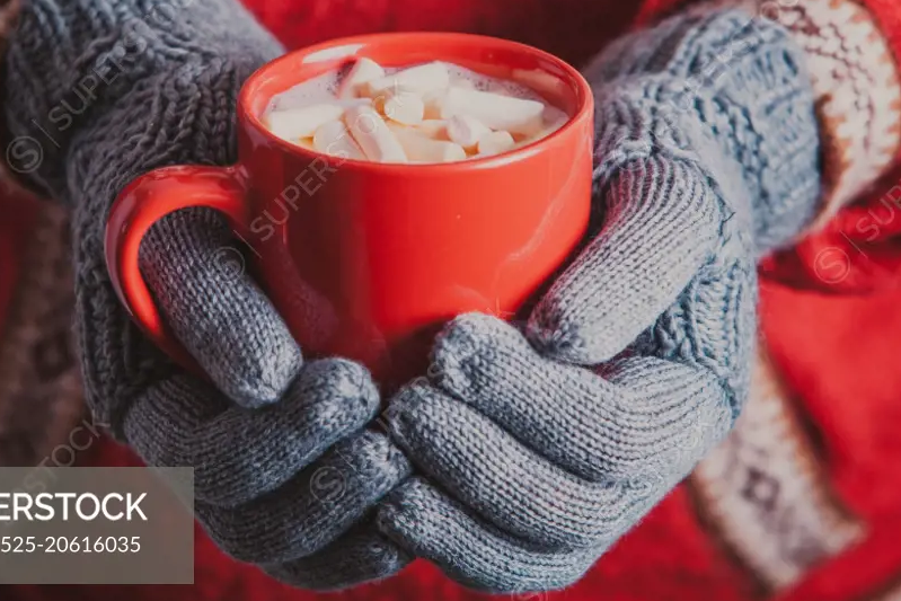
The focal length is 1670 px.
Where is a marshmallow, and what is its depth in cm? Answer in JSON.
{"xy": [495, 111], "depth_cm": 39.8}
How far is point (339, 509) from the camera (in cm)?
39.9
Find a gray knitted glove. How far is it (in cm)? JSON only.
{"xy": [127, 121], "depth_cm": 45.3}
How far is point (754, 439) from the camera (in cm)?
55.3
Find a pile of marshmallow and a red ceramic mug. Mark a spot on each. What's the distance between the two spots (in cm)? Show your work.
Pile of marshmallow: at (409, 114), depth ≈ 39.3 cm
Red ceramic mug: at (379, 213), depth ≈ 36.9 cm
Difference in the image plane ≈ 2.5 cm
Depth difference = 39.3 − 36.9 = 2.4 cm
Total distance = √(difference in the image plane² + depth difference²) = √(2.5² + 2.4²) = 3.5 cm
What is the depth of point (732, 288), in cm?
43.3
